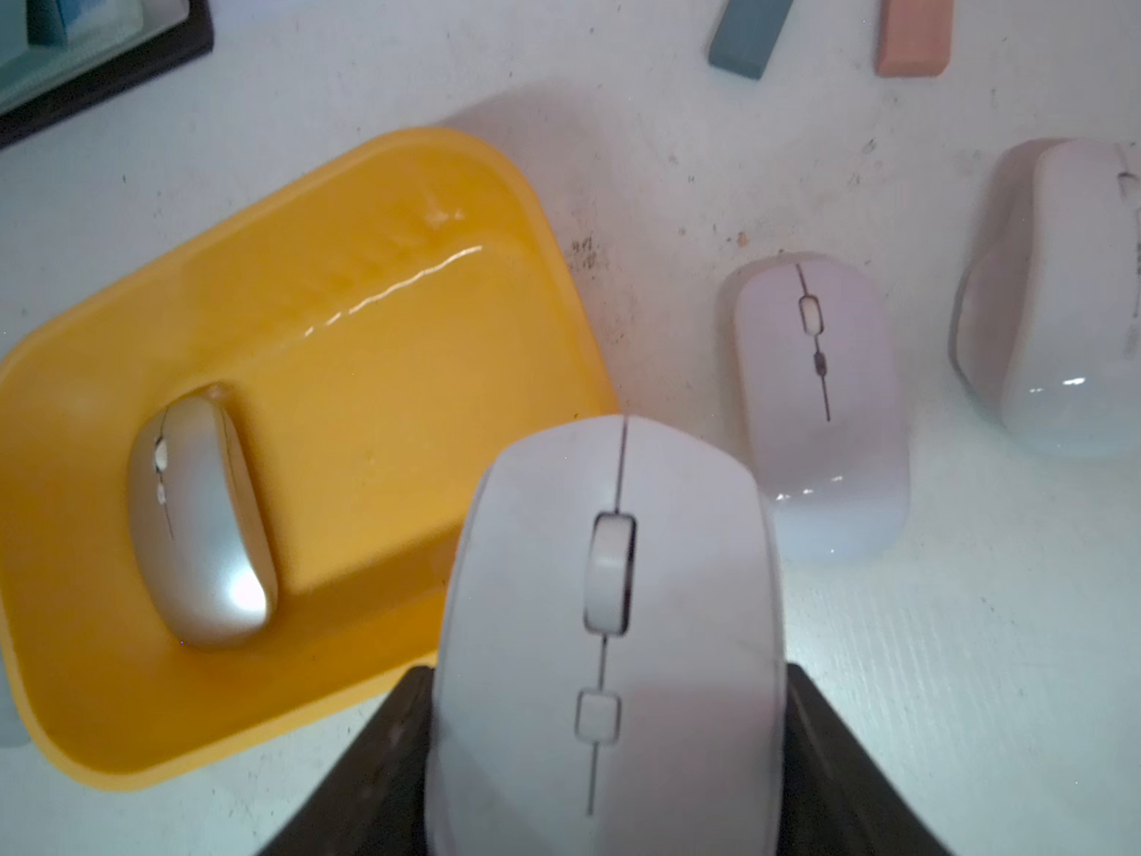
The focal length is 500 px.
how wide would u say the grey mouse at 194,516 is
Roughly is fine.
approx. 0.06 meters

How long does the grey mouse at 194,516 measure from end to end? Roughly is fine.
approx. 0.11 meters

